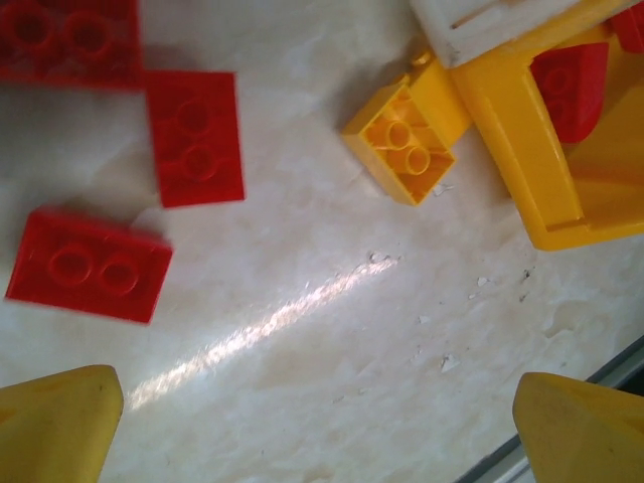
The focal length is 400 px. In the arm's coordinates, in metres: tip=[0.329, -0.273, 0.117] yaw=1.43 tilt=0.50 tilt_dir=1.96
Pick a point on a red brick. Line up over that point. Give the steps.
Red brick: at (569, 86)
Where the gripper would land: (225, 276)
Gap right in the picture ≈ 0.173 m
Gap up in the picture ≈ 0.091 m
Picture right, in the arm's axes = (cos(yaw), sin(yaw)) = (cos(1.43), sin(1.43)) = (0.140, 0.990)
Picture up, in the arm's axes = (-sin(yaw), cos(yaw)) = (-0.990, 0.140)
Move = gap right × picture right + gap up × picture up = 0.173 × (0.140, 0.990) + 0.091 × (-0.990, 0.140) = (-0.066, 0.184) m
Target = tip + move = (0.329, -0.273) + (-0.066, 0.184) = (0.263, -0.089) m
Length of the move = √((-0.066)² + 0.184²) = 0.195 m
Lined up to begin with (within 0.02 m)? 0.195 ≥ 0.02, so no
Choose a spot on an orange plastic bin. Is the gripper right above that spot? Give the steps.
Orange plastic bin: at (533, 151)
Where the gripper would land: (225, 276)
Gap right in the picture ≈ 0.138 m
Gap up in the picture ≈ 0.058 m
Picture right, in the arm's axes = (cos(yaw), sin(yaw)) = (cos(1.43), sin(1.43)) = (0.140, 0.990)
Picture up, in the arm's axes = (-sin(yaw), cos(yaw)) = (-0.990, 0.140)
Move = gap right × picture right + gap up × picture up = 0.138 × (0.140, 0.990) + 0.058 × (-0.990, 0.140) = (-0.038, 0.145) m
Target = tip + move = (0.329, -0.273) + (-0.038, 0.145) = (0.291, -0.128) m
Length of the move = √((-0.038)² + 0.145²) = 0.150 m
Lined up (within 0.02 m)? 0.150 ≥ 0.02, so no
